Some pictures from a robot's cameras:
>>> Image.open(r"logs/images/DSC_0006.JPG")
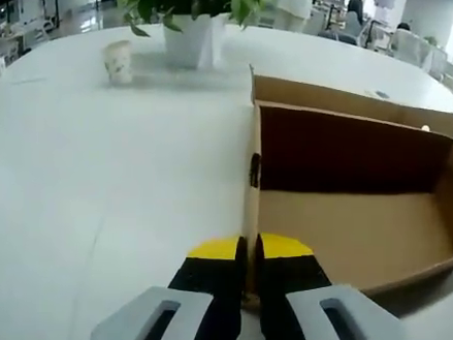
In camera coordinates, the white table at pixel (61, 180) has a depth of 229mm.
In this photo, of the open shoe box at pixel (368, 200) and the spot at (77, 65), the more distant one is the spot at (77, 65).
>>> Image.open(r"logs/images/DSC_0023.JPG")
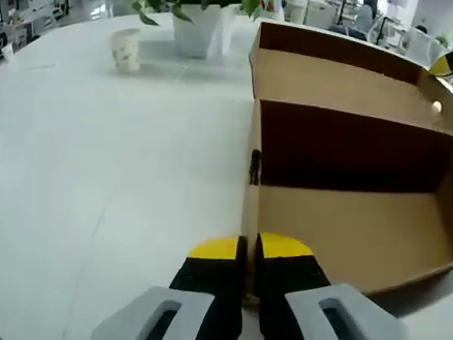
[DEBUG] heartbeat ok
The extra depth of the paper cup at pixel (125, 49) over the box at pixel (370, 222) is 154mm.
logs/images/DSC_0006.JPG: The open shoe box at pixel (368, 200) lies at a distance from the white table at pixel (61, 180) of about 385mm.
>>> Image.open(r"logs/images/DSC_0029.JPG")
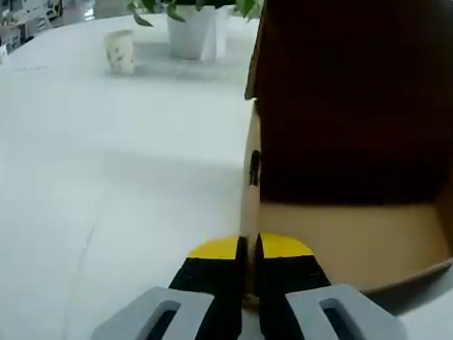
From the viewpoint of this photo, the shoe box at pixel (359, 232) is 190mm away.
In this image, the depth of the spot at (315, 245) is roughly 181mm.
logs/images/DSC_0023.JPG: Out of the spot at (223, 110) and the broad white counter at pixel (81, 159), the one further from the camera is the spot at (223, 110).
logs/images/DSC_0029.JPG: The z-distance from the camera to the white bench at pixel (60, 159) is 236mm.
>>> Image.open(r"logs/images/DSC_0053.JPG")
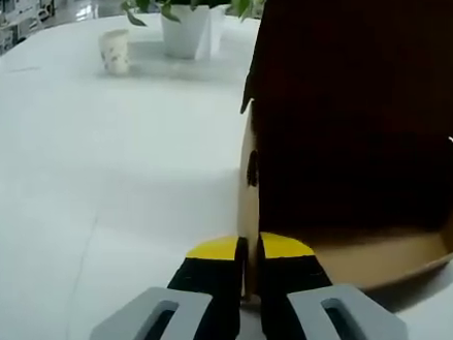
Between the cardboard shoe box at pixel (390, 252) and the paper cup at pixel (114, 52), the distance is 531mm.
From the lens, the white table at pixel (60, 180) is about 214mm away.
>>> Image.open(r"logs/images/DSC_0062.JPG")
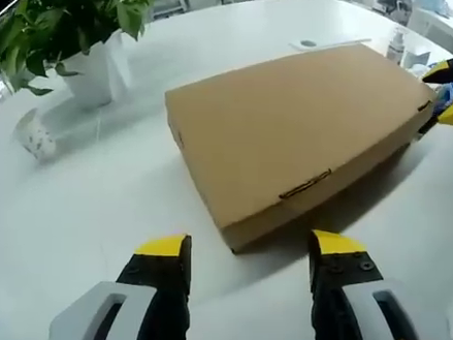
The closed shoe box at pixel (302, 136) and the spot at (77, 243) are 280mm apart.
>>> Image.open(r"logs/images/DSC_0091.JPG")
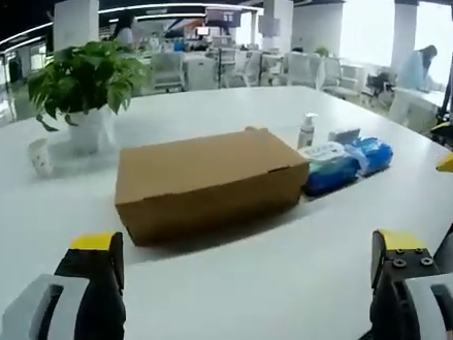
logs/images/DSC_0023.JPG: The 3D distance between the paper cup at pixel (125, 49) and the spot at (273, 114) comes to 349mm.
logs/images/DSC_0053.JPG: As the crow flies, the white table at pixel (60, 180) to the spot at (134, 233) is 128mm.
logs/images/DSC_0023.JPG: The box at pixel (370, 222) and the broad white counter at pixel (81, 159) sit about 357mm from each other.
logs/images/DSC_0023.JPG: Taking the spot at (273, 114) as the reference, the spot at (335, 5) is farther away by 2066mm.
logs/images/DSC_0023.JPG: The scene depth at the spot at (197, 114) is 310mm.
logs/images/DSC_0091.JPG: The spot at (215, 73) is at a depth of 3321mm.
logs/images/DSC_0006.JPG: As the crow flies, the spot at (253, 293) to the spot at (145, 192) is 173mm.
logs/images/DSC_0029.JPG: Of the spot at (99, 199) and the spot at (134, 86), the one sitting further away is the spot at (134, 86).
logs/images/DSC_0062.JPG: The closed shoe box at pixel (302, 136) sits 153mm from the camera.
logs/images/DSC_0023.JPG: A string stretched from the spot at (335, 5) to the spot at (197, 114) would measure 3432mm.
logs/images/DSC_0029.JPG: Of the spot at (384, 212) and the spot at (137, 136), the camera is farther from the spot at (137, 136).
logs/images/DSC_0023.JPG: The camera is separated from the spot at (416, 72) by 237mm.
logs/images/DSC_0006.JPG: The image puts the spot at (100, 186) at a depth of 229mm.
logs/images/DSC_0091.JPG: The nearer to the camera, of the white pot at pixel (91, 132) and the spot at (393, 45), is the white pot at pixel (91, 132).
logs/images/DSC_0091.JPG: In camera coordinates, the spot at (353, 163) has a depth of 412mm.
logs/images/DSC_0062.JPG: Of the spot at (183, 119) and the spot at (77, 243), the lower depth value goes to the spot at (183, 119).
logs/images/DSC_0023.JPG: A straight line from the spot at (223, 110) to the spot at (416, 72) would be 344mm long.
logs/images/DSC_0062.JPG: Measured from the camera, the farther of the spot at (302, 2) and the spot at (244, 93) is the spot at (302, 2).
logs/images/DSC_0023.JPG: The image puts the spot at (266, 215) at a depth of 206mm.
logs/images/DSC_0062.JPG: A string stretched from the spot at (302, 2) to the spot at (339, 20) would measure 306mm.
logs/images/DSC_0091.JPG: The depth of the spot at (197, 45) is 5131mm.
